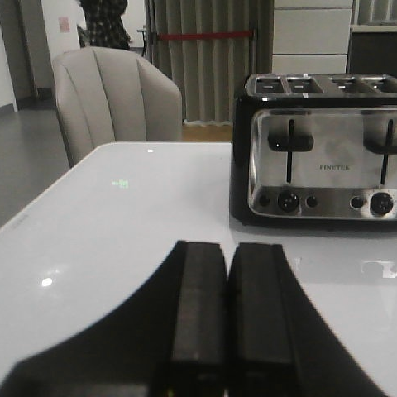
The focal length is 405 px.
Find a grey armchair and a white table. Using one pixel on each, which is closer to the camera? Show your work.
Grey armchair: pixel (111, 98), depth ≈ 152.6 cm
White table: pixel (122, 223), depth ≈ 56.4 cm
Comparison: 56.4 < 152.6
Closer to the camera: white table
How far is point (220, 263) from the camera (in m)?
0.105
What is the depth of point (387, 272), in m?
0.452
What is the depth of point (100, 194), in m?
0.663
